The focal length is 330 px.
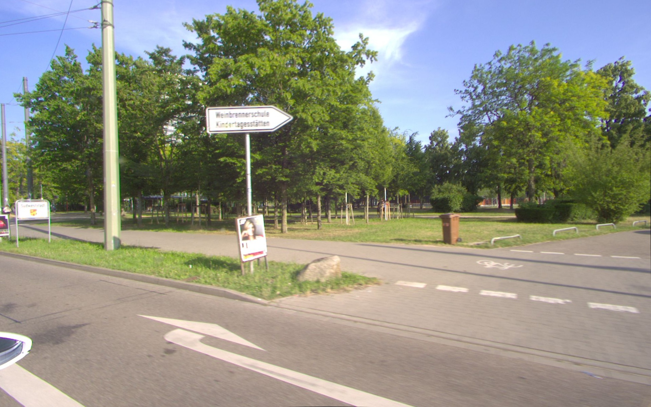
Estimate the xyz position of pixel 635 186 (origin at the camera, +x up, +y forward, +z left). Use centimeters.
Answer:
(118, 1728, -1609)

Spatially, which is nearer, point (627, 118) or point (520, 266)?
point (520, 266)

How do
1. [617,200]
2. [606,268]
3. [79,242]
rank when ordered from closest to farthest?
[606,268] → [79,242] → [617,200]

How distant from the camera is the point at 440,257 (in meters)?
8.31

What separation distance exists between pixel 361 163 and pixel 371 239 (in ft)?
11.0

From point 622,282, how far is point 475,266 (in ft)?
7.81

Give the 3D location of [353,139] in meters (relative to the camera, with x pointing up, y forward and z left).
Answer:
(2.58, 12.65, -1.03)

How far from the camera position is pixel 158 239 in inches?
527

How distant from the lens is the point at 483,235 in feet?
42.7

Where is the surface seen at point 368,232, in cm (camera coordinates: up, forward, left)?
(-97, 1456, -187)

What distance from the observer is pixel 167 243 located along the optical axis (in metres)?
12.2

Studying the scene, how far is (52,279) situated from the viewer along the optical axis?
7378 mm

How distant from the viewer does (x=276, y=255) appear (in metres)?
9.23

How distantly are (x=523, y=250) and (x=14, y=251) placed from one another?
16.4 metres

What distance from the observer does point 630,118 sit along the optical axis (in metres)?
34.4

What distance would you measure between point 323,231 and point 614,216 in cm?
1636

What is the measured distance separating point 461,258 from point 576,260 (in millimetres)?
2414

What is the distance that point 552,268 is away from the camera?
6.89 metres

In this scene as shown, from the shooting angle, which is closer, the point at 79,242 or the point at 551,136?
the point at 79,242

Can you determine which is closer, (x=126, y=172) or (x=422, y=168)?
(x=126, y=172)

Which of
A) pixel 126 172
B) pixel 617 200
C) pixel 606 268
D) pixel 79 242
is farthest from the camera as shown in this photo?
pixel 126 172

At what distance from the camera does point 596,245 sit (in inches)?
393

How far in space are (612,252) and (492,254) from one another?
10.3ft
